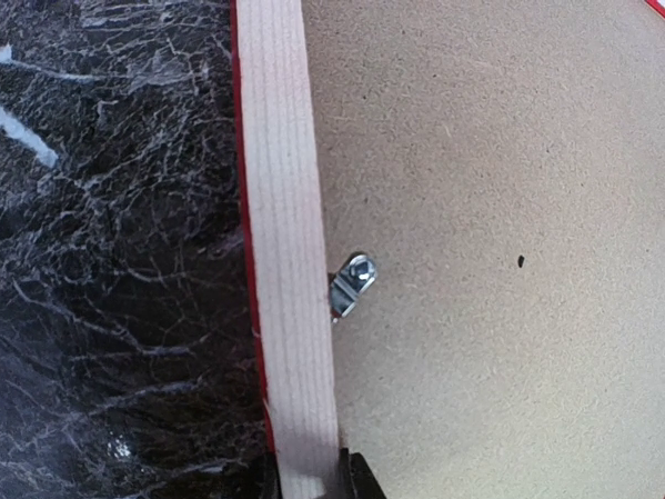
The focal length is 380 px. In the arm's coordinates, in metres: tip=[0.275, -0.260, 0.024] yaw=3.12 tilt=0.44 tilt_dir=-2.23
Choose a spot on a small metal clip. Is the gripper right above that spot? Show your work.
Small metal clip: at (355, 277)
Spot straight below the gripper: (309, 470)
Error right in the picture ≈ 0.013 m
Error up in the picture ≈ 0.050 m
Picture right, in the arm's axes = (cos(yaw), sin(yaw)) = (cos(3.12), sin(3.12)) = (-1.000, 0.022)
Picture up, in the arm's axes = (-sin(yaw), cos(yaw)) = (-0.022, -1.000)
Move = error right · picture right + error up · picture up = 0.013 · (-1.000, 0.022) + 0.050 · (-0.022, -1.000) = (-0.014, -0.050) m
New position = tip + move = (0.275, -0.260) + (-0.014, -0.050) = (0.261, -0.310) m
Length of the move = √((-0.014)² + (-0.050)²) = 0.052 m
Lined up (within 0.02 m)? 0.052 ≥ 0.02, so no
